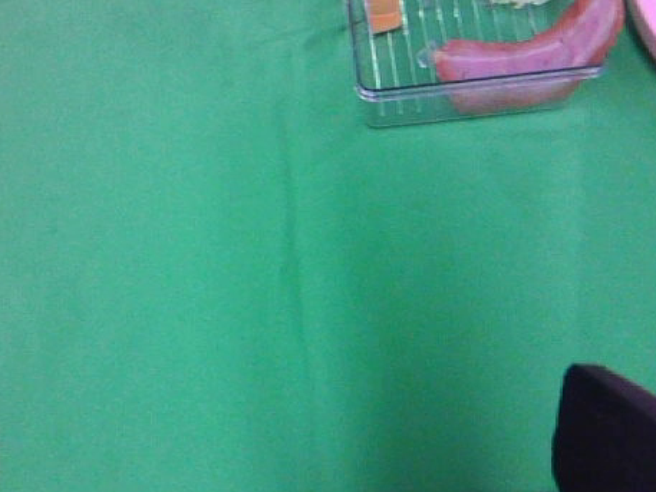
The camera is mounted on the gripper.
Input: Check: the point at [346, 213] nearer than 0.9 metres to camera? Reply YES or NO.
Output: YES
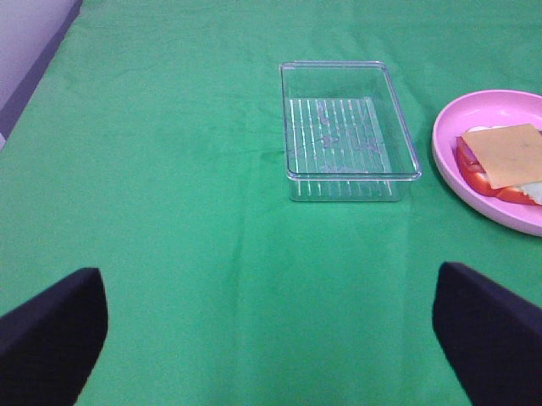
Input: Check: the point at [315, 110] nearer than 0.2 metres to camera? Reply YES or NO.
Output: NO
